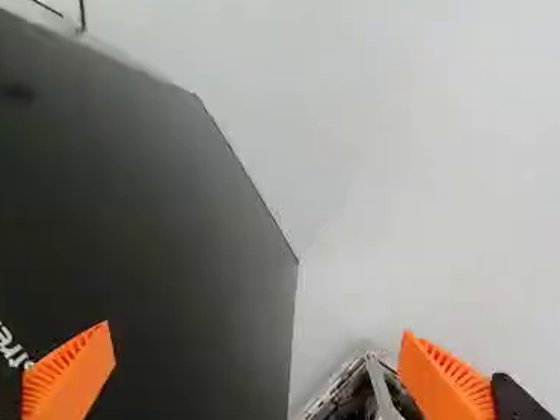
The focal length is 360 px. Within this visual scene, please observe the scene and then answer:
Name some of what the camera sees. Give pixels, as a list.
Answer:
- door [154, 227]

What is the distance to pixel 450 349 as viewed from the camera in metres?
0.908

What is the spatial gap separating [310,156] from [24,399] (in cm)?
80.3

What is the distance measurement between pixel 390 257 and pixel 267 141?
408mm

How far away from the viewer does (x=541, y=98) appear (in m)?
0.838

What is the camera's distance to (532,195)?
0.869m

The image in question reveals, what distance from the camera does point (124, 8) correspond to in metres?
0.859

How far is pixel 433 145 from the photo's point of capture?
86.5cm

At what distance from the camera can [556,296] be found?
35.16 inches

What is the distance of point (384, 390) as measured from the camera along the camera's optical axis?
691 millimetres

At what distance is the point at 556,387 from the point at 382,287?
20.43 inches

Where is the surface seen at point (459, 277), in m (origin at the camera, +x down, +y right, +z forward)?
(0.168, 0.439, 0.897)

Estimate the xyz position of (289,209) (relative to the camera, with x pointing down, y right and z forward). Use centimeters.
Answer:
(0.2, 2.2, 88.5)

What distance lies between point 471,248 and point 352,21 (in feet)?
1.902

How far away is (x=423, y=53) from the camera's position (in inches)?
32.96
